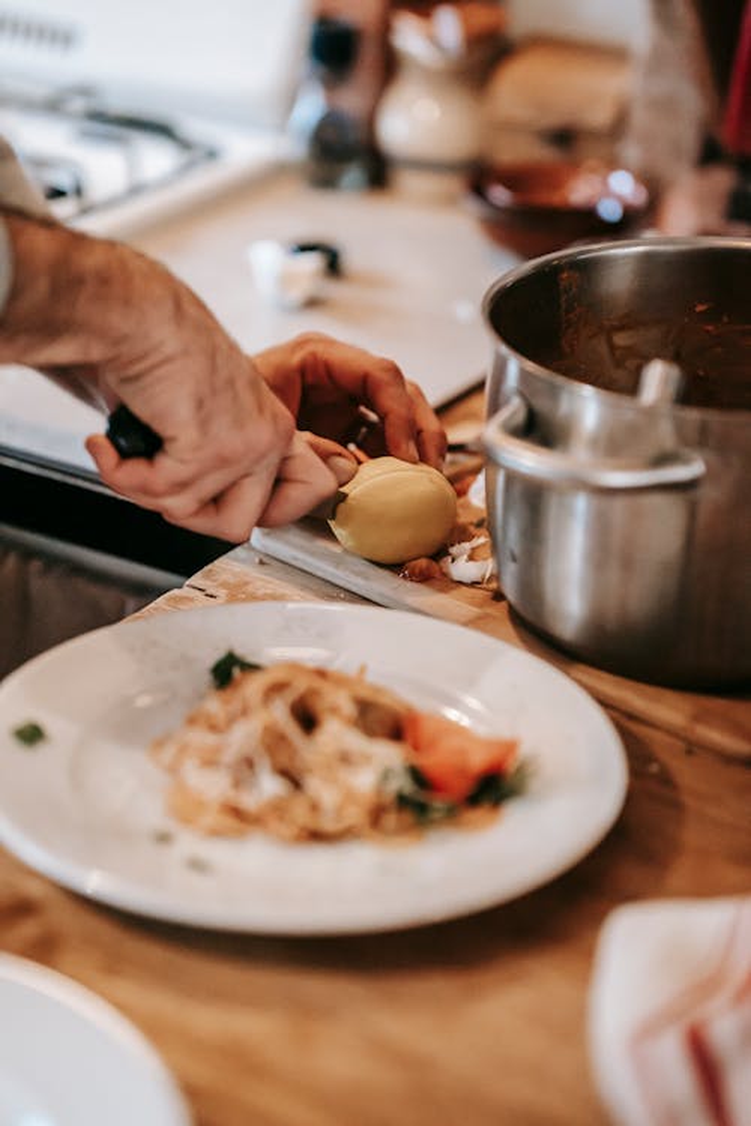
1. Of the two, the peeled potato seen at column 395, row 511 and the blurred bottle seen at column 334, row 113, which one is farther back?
blurred bottle
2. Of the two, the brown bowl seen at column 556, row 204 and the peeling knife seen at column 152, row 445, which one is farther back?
brown bowl
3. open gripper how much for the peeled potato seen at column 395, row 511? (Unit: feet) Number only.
0.2
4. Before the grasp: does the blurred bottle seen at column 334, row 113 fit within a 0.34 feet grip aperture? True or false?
True.
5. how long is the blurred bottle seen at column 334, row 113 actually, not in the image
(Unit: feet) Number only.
0.6
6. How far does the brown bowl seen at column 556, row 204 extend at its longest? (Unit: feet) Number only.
0.5
